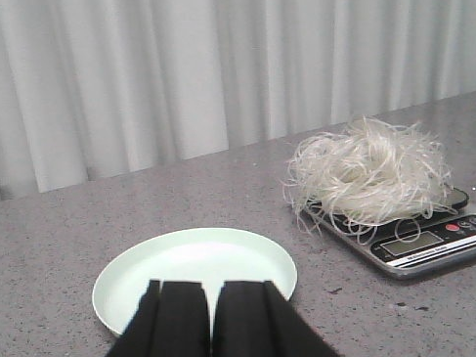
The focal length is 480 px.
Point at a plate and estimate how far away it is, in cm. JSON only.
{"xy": [207, 255], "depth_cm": 49.8}
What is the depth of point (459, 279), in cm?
42.5
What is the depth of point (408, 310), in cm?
39.4
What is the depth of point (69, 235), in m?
0.59
